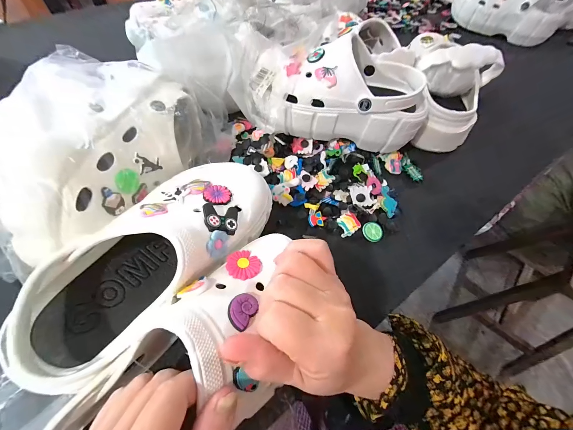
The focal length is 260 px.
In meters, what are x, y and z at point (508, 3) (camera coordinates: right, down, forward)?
(0.554, -0.526, 0.637)

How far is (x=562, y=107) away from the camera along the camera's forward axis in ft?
2.178

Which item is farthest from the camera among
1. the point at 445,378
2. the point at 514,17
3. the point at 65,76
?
the point at 514,17

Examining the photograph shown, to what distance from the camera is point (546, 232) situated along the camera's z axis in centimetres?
114.4

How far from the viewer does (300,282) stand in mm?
164

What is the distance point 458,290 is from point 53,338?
1.404 meters

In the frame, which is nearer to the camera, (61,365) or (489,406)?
(61,365)

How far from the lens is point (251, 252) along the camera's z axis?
0.224 m

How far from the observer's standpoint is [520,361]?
0.917 m

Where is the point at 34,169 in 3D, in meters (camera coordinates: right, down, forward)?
(-0.213, -0.038, 0.215)

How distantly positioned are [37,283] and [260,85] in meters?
0.312

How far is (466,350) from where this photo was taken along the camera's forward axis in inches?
39.68

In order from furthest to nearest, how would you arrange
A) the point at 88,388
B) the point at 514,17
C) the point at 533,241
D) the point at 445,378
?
the point at 533,241
the point at 514,17
the point at 445,378
the point at 88,388

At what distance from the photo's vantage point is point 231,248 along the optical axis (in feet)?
0.769

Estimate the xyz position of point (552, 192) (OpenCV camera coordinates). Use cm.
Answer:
(118.0, -10.1, 113.2)

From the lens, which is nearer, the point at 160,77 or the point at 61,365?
the point at 61,365

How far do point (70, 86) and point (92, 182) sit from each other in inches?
4.93

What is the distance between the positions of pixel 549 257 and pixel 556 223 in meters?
0.164

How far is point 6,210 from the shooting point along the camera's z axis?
211mm

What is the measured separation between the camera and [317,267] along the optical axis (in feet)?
0.581

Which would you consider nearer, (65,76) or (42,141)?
(42,141)

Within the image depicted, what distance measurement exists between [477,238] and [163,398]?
1.417 meters

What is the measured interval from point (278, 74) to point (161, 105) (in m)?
0.154
